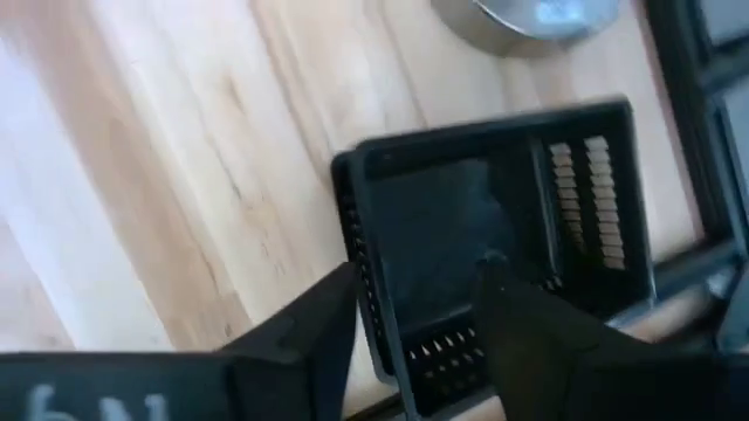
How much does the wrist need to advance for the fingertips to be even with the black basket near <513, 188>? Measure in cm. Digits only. 13.0
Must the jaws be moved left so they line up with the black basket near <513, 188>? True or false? False.
